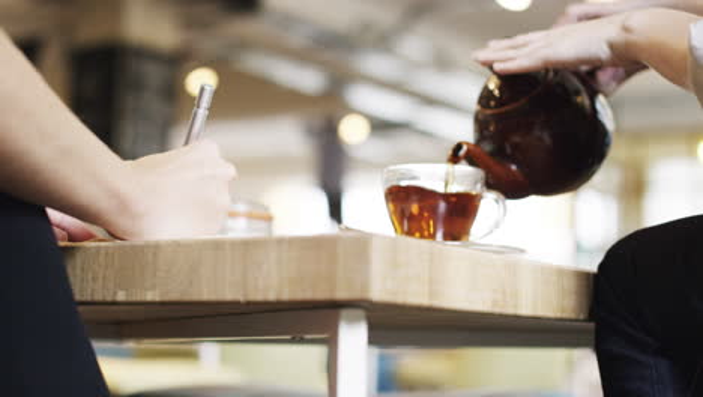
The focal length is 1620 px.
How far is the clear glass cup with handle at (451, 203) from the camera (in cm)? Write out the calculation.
Edge pixels: (383, 198), (505, 205)
Real size ≈ 10.4 cm
Size in the image = sqrt((505 - 383)^2 + (205 - 198)^2) = 122 px
Distance from the camera = focal length * real size / size in the image = 1620 * 10.4 / 122 = 138.1 cm
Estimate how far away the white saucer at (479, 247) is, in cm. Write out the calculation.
Edge pixels: (440, 242), (526, 252)
Real size ≈ 6.9 cm
Size in the image = sqrt((526 - 440)^2 + (252 - 242)^2) = 87 px
Distance from the camera = focal length * real size / size in the image = 1620 * 6.9 / 87 = 128.5 cm
